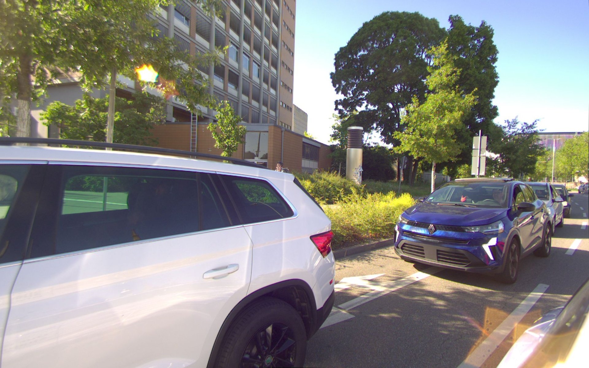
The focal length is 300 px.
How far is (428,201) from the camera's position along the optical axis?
581 cm

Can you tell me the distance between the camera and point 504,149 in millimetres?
18808

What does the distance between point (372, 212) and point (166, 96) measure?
5501 mm

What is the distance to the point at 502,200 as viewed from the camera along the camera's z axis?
5.89 m

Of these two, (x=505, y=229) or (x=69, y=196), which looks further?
(x=505, y=229)

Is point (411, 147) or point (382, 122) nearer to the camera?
point (411, 147)

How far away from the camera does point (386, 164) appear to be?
1609 inches

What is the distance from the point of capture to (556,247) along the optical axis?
23.1ft

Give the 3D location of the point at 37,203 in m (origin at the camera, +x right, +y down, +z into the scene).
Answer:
(-1.08, 0.09, 1.30)

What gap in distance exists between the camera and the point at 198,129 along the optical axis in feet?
79.6

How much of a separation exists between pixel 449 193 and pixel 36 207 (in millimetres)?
7327

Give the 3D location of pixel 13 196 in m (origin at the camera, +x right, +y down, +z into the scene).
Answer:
(-1.22, 0.07, 1.34)

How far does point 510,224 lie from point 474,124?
31.8 meters

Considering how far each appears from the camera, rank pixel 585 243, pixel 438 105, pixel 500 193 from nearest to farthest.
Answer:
pixel 500 193 → pixel 585 243 → pixel 438 105

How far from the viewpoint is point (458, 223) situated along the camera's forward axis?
14.9 feet

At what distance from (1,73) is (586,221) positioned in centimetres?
1824

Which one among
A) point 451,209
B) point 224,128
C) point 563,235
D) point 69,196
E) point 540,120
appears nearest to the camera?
point 69,196

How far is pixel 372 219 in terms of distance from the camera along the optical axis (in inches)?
302

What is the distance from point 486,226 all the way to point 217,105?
4422 mm

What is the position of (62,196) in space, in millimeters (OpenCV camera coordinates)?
(-1050, 69, 1403)

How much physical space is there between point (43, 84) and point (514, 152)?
23323 millimetres

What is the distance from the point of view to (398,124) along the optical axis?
30.7 meters

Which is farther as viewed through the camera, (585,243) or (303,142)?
(303,142)
